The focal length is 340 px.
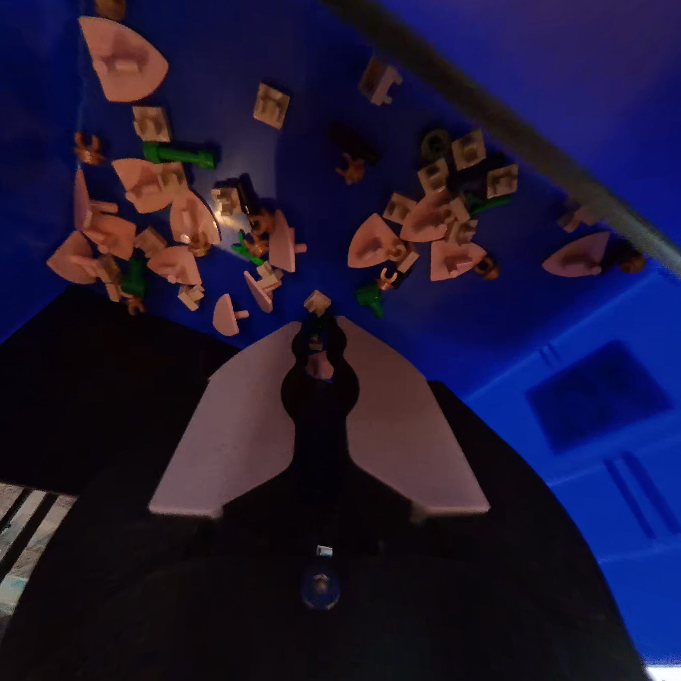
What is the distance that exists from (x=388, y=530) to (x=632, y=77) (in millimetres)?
120

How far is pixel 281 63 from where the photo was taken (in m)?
0.086

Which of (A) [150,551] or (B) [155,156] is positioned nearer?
(A) [150,551]

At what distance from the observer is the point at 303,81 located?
0.290 ft

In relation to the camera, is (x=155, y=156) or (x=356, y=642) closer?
(x=356, y=642)

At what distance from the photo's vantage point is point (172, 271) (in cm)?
12.2

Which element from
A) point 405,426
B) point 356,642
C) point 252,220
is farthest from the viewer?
point 252,220

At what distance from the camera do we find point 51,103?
83 millimetres

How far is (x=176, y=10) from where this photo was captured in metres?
0.079

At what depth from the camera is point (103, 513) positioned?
0.059 metres

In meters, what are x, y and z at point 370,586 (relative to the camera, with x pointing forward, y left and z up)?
(0.048, -0.004, -0.036)

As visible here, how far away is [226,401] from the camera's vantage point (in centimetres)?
8.5

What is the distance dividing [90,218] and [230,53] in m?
0.062

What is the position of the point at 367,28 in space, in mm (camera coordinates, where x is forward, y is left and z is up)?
(82, -6, 72)

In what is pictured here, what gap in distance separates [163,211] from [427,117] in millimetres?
85

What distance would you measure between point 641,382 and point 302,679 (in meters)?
0.133

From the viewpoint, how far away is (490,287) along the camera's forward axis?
13.1 cm

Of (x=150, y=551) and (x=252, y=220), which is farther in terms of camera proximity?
(x=252, y=220)

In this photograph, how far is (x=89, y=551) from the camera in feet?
0.175

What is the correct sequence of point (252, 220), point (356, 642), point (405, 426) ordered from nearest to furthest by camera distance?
point (356, 642) < point (405, 426) < point (252, 220)

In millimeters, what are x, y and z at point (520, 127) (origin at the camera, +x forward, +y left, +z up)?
(94, -47, 56)
